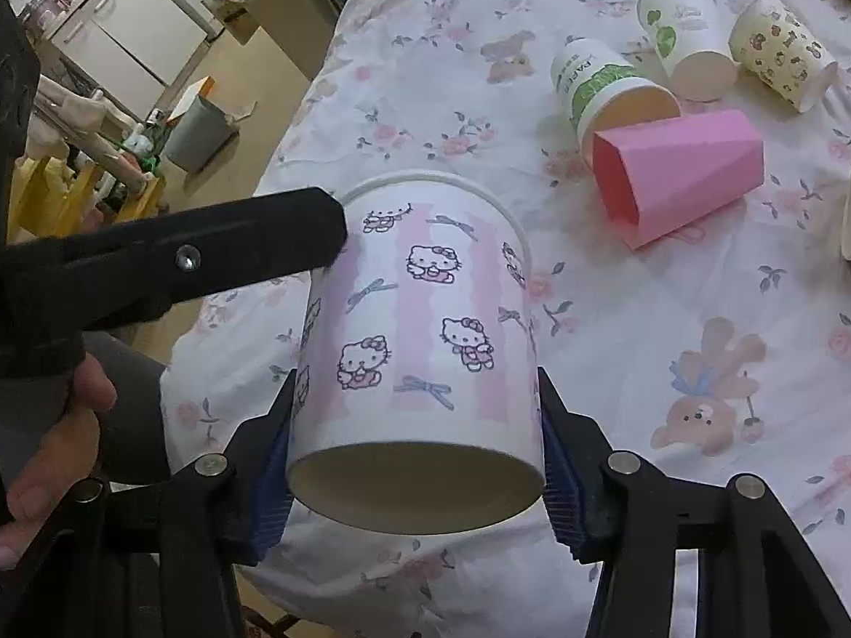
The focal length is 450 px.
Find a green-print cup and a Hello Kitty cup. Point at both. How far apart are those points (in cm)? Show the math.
Green-print cup: pixel (602, 90), depth: about 22.9 cm
Hello Kitty cup: pixel (417, 408), depth: about 7.8 cm
Gap in the image plane: about 16.6 cm
Depth gap = 22.9 - 7.8 = 15.1 cm
Distance = sqrt(gap in the image plane^2 + depth gap^2) = sqrt(16.6^2 + 15.1^2) = 22.4 cm
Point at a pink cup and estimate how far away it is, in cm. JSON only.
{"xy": [662, 175], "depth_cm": 20.0}
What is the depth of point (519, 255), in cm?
11.8
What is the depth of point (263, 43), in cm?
186.4
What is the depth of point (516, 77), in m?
0.349
